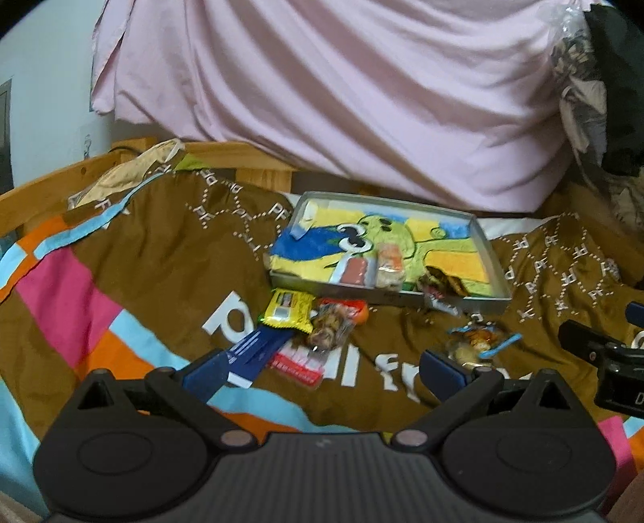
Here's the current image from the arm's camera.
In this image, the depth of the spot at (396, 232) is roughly 54 centimeters.
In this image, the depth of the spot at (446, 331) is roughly 38 centimeters.
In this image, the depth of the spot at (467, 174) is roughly 57 centimeters.
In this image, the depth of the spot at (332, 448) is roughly 6 centimeters.
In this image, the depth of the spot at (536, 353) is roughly 31 centimeters.
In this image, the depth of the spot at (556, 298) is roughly 40 centimeters.
